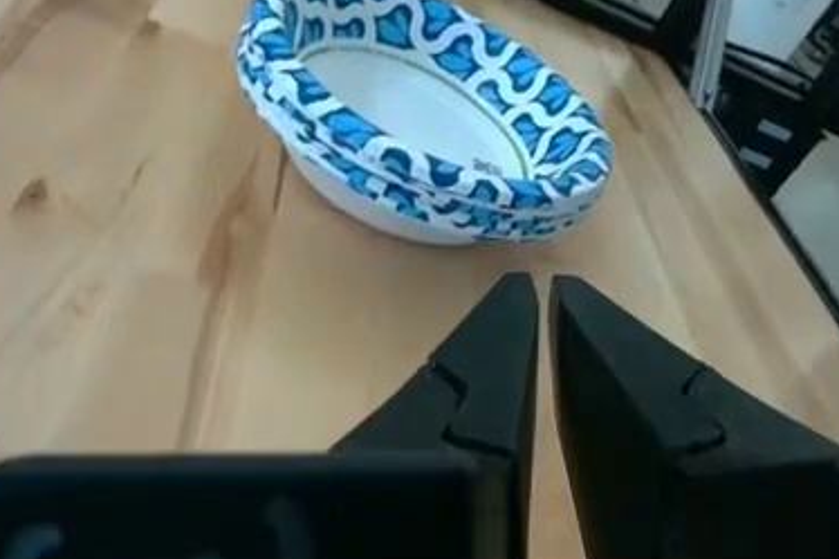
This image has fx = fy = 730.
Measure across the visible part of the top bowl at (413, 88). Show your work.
Physical span ≈ 15.4 cm
Edges: (249, 15), (608, 169)
Span in the image = sqrt((608 - 249)^2 + (169 - 15)^2) = 391 px
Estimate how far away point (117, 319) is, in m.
0.201
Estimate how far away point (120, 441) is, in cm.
17.7
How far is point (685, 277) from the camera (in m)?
0.356
